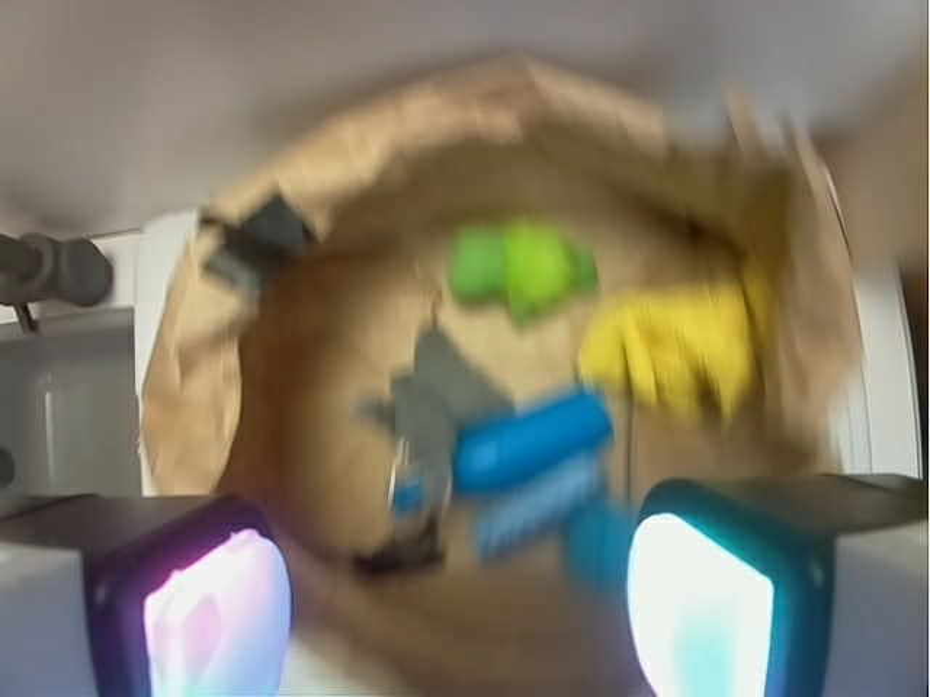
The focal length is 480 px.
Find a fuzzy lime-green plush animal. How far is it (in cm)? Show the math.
Pixel: (520, 262)
Edges: (449, 271), (596, 271)
Size in pixels = 596 - 449 = 147 px
True size ≈ 7.6 cm
Distance from the camera = focal length × true size / size in pixels = 480 × 7.6 / 147 = 24.8 cm
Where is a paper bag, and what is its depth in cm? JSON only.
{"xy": [256, 384], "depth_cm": 26.2}
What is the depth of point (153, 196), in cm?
26.5
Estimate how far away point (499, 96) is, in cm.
17.7
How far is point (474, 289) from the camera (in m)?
0.23
